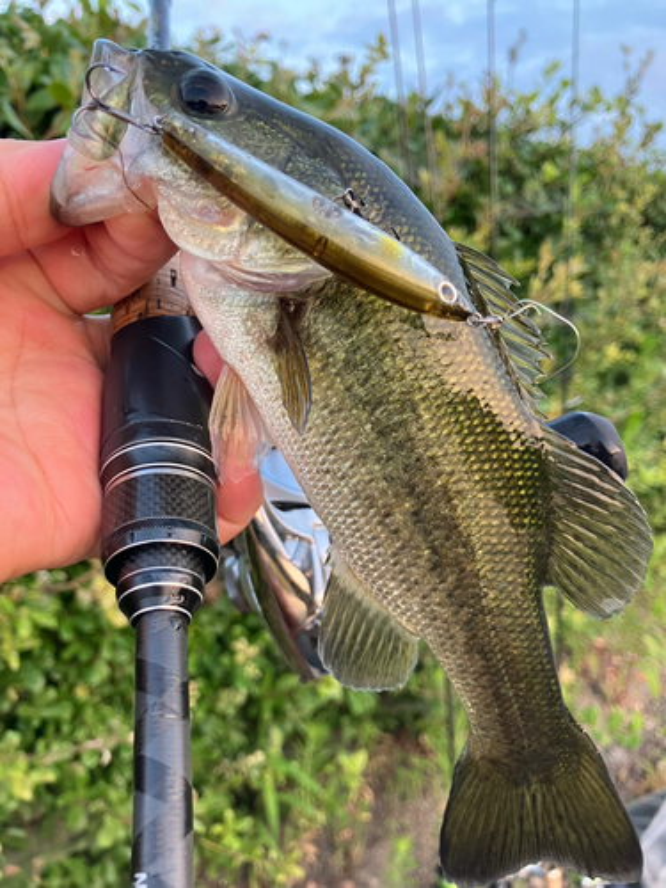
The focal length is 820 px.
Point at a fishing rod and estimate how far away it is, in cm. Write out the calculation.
Position in the image: (187, 555)
Edge pixels: (158, 0), (187, 881)
Apparent size = √((187 - 158)² + (881 - 0)²) = 881 px
Actual size ≈ 19.9 cm
Distance from the camera = focal length × actual size / apparent size = 820 × 19.9 / 881 = 18.5 cm
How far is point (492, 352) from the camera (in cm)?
19.5
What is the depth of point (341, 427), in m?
0.20
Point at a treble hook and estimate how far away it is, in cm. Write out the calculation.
Position in the image: (517, 313)
Edge pixels: (473, 315), (579, 341)
Apparent size = √((579 - 473)² + (341 - 315)²) = 109 px
Actual size ≈ 2.4 cm
Distance from the camera = focal length × actual size / apparent size = 820 × 2.4 / 109 = 18.1 cm
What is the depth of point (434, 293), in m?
0.15
